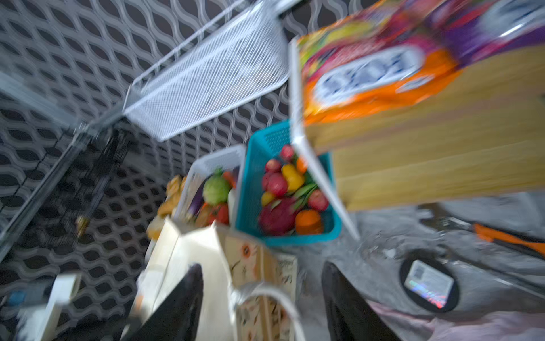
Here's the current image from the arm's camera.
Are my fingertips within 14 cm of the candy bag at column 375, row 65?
no
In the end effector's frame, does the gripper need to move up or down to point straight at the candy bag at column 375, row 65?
up
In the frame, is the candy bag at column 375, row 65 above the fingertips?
yes
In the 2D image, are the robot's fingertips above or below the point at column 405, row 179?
below
